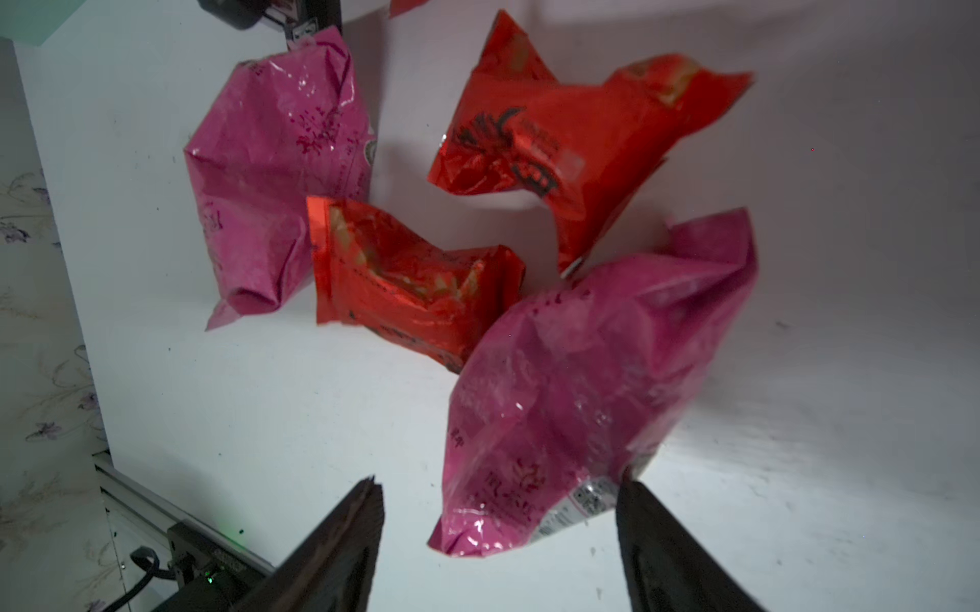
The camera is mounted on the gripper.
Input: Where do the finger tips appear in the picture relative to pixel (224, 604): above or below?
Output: Above.
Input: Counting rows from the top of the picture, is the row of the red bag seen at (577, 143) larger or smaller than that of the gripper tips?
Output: Smaller.
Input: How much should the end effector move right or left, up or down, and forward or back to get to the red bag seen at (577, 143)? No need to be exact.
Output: Right by 2cm; up by 8cm; forward by 3cm.
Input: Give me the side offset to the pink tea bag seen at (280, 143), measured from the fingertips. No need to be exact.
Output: Left by 9cm.
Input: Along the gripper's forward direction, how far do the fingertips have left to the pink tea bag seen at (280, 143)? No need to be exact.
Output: 9cm.
